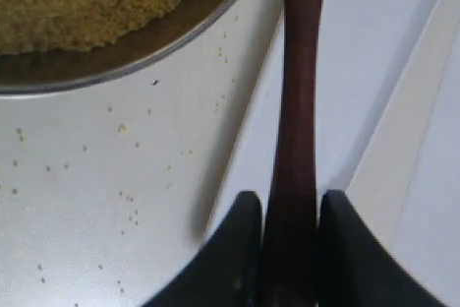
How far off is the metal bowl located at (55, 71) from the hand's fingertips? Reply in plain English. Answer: My estimate: 7.0 centimetres.
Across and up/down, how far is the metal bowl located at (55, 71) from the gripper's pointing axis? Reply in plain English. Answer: Go 5.9 centimetres to the left and 3.5 centimetres up.
